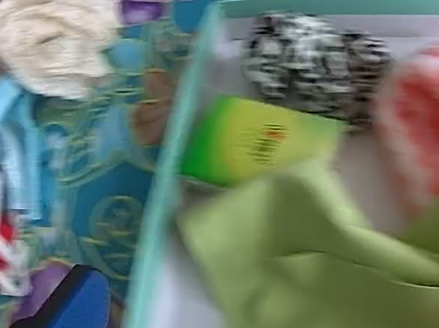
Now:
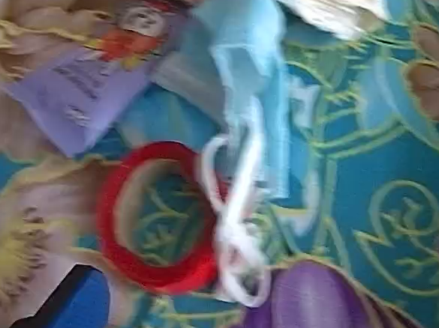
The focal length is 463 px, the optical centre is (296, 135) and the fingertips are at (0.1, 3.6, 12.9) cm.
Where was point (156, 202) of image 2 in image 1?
out of view
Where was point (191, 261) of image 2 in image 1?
out of view
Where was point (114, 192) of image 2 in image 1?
out of view
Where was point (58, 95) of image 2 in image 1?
out of view
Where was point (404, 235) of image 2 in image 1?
[113, 236]
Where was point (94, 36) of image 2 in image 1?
out of view
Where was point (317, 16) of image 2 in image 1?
[43, 87]
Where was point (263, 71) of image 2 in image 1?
out of view
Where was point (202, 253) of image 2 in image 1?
out of view
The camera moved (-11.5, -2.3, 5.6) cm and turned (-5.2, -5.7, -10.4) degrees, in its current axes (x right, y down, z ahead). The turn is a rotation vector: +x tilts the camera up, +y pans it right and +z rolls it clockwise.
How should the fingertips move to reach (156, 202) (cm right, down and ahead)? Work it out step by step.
In image 1: out of view, so can't triangulate
Estimated depth ≈ 18.2 cm
Right of the camera ≈ -5.7 cm
Down from the camera ≈ 2.8 cm
Offset = (right, down, depth) − fingertips = (-5.7, 2.8, 18.2) − (0.1, 3.6, 12.9) = (-5.8, -0.8, 5.3) cm
Would the fingertips close on that exact spot? no
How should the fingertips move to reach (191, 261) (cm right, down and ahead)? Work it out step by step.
In image 1: out of view, so can't triangulate
Estimated depth ≈ 15.1 cm
Right of the camera ≈ -3.6 cm
Down from the camera ≈ 4.3 cm
Offset = (right, down, depth) − fingertips = (-3.6, 4.3, 15.1) − (0.1, 3.6, 12.9) = (-3.7, 0.7, 2.2) cm
Would the fingertips close on that exact spot? no
